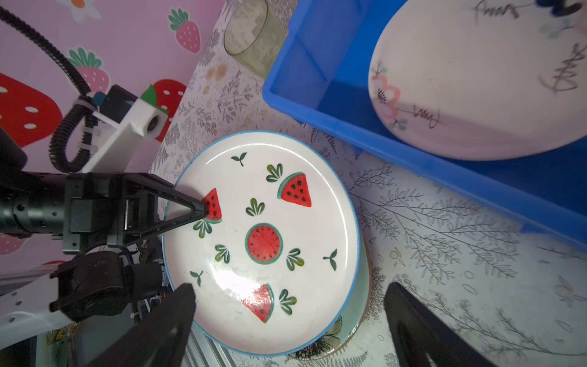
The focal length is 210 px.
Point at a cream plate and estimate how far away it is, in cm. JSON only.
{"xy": [267, 259], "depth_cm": 22.0}
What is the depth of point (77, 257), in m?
0.328
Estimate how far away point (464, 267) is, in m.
0.192
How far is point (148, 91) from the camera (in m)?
0.527
